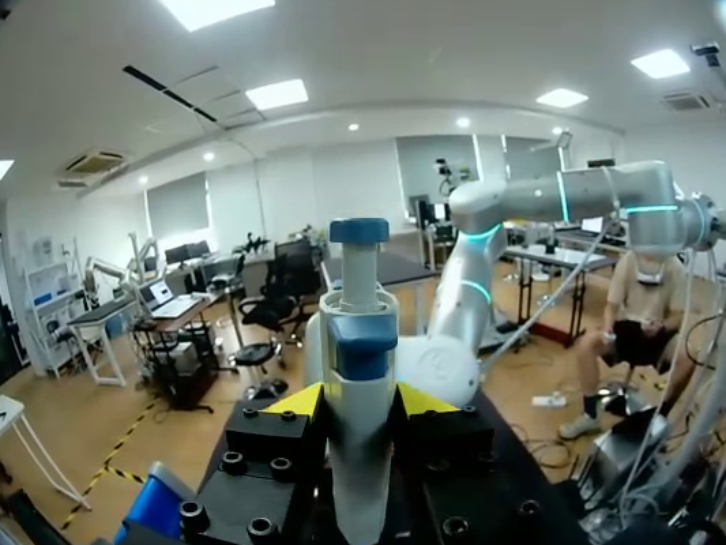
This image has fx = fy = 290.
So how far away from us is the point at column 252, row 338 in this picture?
2997 mm.
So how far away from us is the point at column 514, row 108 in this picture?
3421 mm.
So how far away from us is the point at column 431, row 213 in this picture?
5206 mm.
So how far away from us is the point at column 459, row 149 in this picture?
5187 mm.
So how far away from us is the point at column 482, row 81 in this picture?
2626 mm.
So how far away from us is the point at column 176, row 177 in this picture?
4620 mm.
